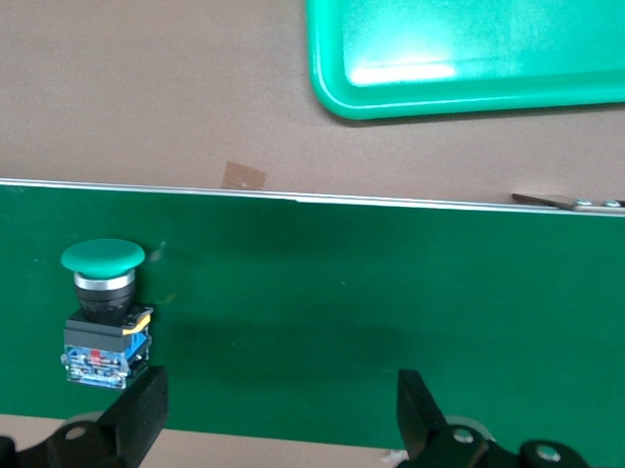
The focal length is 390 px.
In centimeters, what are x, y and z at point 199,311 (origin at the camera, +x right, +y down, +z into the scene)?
(-6.6, 4.5, 22.7)

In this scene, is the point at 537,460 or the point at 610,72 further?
the point at 610,72

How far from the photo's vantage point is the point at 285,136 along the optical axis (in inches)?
10.67

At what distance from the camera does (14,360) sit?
9.60 inches

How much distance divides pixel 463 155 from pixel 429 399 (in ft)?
0.616

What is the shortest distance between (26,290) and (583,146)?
0.363 m

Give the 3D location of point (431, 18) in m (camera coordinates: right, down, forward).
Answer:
(0.076, -0.137, 0.248)

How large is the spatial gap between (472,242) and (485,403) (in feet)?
0.318

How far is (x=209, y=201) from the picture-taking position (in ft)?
0.699

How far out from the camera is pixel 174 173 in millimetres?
283

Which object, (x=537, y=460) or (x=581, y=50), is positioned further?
(x=581, y=50)

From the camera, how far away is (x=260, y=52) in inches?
10.27

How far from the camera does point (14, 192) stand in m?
0.221

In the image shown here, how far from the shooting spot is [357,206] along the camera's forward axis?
208 millimetres

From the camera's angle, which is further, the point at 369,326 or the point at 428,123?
the point at 428,123

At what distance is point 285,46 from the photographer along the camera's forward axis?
259 millimetres

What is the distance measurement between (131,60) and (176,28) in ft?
0.125
